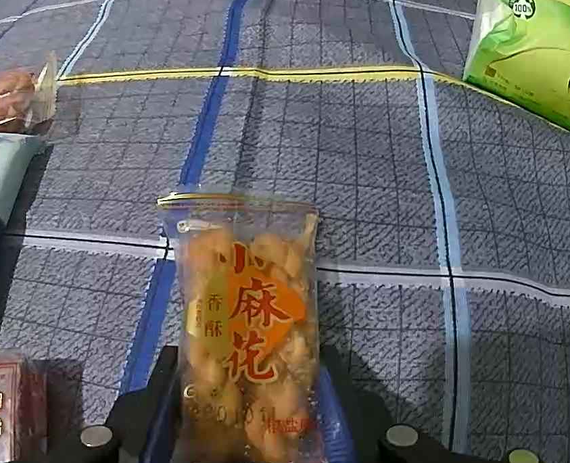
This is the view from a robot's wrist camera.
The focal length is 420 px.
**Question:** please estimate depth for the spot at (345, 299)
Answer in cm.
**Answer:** 13.7 cm

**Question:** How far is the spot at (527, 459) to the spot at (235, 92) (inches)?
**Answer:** 7.4 in

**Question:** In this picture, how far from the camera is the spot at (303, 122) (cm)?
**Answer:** 18.3 cm

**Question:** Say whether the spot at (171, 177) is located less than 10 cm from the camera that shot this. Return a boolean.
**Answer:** False

